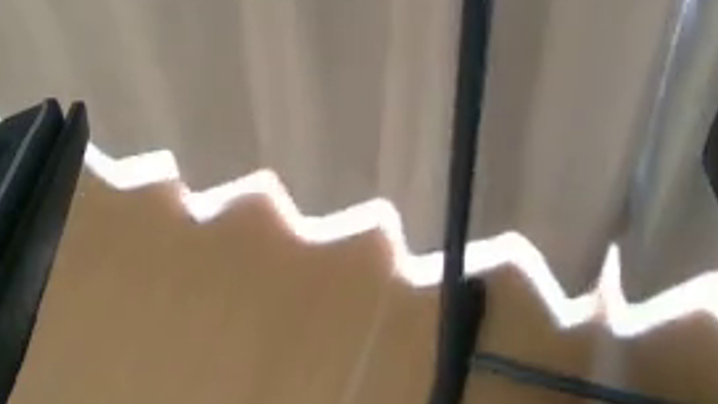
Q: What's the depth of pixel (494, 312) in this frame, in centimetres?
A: 117.8
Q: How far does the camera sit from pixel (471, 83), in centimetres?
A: 66.6
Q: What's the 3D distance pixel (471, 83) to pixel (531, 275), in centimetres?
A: 59.6
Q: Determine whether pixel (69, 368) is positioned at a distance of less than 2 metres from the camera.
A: Yep
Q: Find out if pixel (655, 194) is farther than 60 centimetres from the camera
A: Yep
